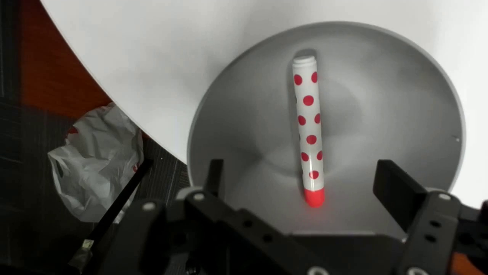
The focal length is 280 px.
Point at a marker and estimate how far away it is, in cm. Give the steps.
Pixel: (310, 134)
Edge pixels: (299, 132), (321, 130)
Size in pixels = √((321 - 299)² + (132 - 130)²) = 22 px
True size ≈ 1.7 cm
Distance from the camera = focal length × true size / size in pixels = 280 × 1.7 / 22 = 21.6 cm
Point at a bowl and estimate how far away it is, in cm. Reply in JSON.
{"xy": [400, 95], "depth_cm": 20.2}
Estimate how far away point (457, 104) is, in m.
0.166
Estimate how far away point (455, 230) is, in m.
0.089
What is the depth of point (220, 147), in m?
0.195
